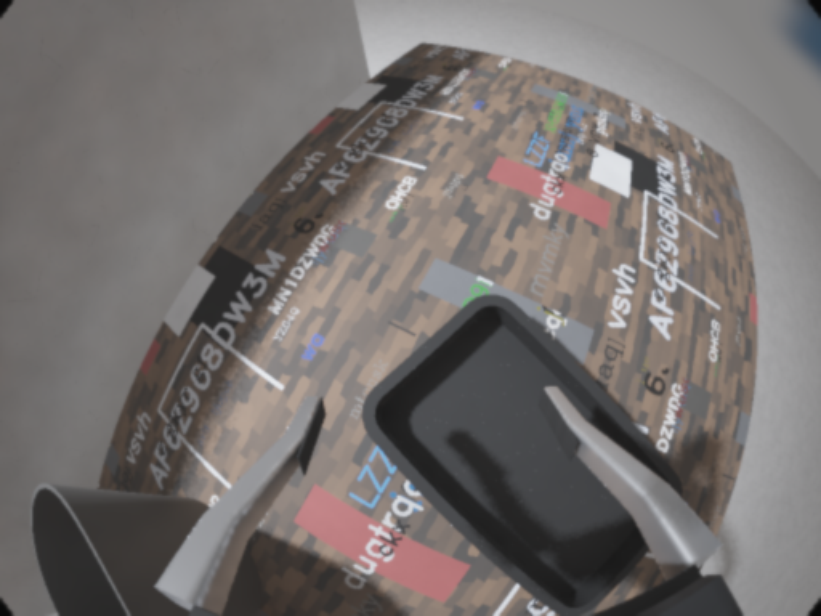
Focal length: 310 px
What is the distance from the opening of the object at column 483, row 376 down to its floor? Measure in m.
0.024 meters

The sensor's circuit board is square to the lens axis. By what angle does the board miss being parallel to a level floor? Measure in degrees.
22 deg

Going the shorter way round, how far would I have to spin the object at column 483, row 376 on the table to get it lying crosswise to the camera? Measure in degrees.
48 deg

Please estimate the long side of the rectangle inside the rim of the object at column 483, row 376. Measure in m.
0.213 meters

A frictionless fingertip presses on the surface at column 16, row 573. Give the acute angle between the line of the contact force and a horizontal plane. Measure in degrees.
0 deg

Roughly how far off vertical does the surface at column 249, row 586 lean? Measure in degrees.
9 deg

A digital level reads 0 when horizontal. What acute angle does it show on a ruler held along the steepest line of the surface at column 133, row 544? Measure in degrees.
86 deg

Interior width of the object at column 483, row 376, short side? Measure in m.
0.112 meters

